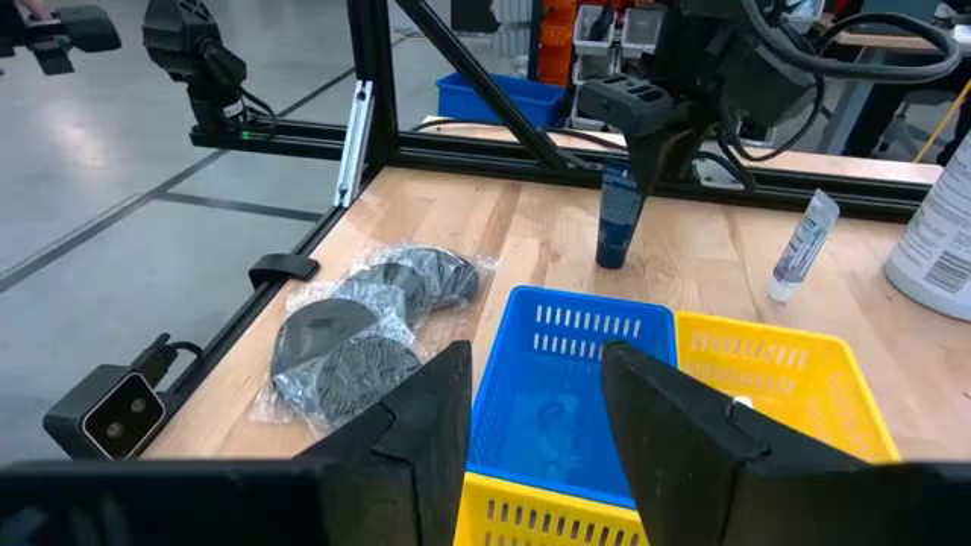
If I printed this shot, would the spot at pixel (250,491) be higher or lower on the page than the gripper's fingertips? lower
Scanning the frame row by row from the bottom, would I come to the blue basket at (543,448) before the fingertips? yes
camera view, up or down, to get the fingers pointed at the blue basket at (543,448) down
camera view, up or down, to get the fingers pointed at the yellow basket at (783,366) down
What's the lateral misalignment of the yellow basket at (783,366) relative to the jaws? right 7.6 inches
